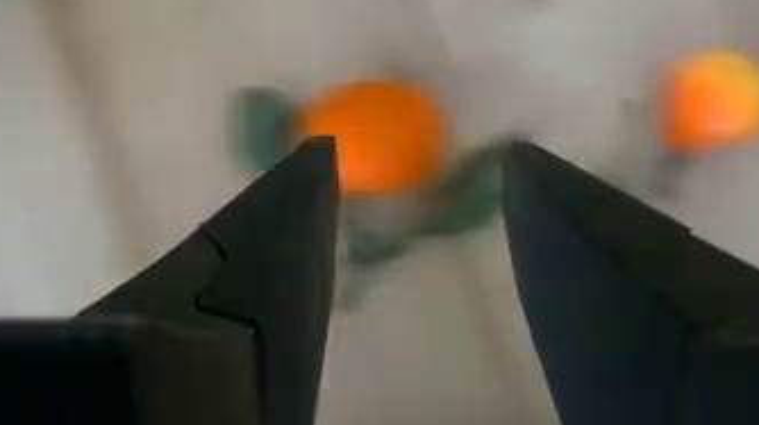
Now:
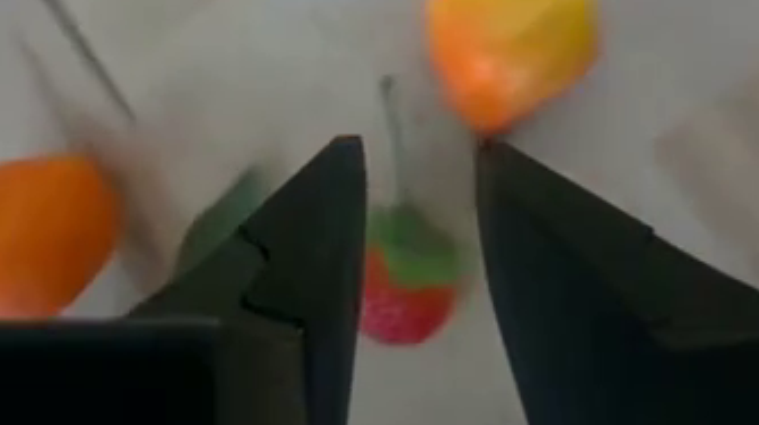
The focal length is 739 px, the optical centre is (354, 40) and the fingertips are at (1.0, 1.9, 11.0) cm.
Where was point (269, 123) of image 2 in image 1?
[535, 104]
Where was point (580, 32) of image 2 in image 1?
out of view
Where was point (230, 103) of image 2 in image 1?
[514, 84]
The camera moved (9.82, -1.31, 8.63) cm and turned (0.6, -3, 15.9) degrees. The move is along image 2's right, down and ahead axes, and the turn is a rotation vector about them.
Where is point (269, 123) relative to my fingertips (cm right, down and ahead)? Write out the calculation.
Same point in image 1: (535, 104)
Lens distortion: small
Without the rotation = (535, 104) rotated by (-0.6, 3, -15.9) degrees = (588, 54)
Parallax in x = 588 - 269 = 319 px
Pixels from centre = 588 - 354 = 234 px
Depth = (focal length · move right - pixels from centre · move ahead) / parallax = (739 · 9.82 - 234 · 8.63) / 319 = (7256.98 - 2019.42) / 319 = 5237.56 / 319 = 16.4 cm
Right of the camera = (x - centre x) · depth / focal length = (269 - 354) · 16.4 / 739 = -1.9 cm
Down from the camera = (y - centre y) · depth / focal length = (123 - 40) · 16.4 / 739 = 1.8 cm
Offset = (right, down, depth) - fingertips = (-1.9, 1.8, 16.4) - (1.0, 1.9, 11.0) = (-2.9, -0.1, 5.4) cm
If I closed now, would that point be between the fingertips? no
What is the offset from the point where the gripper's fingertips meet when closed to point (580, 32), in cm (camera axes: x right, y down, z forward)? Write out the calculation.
Same point in image 1: out of view, so can't triangulate
Depth ≈ 12.7 cm
Right of the camera = (x - centre x) · depth / focal length = (580 - 354) · 12.7 / 739 = 3.9 cm
Down from the camera = (y - centre y) · depth / focal length = (32 - 40) · 12.7 / 739 = -0.1 cm
Offset = (right, down, depth) - fingertips = (3.9, -0.1, 12.7) - (1.0, 1.9, 11.0) = (2.9, -2.0, 1.7) cm
If I closed now, would that point be between the fingertips? no
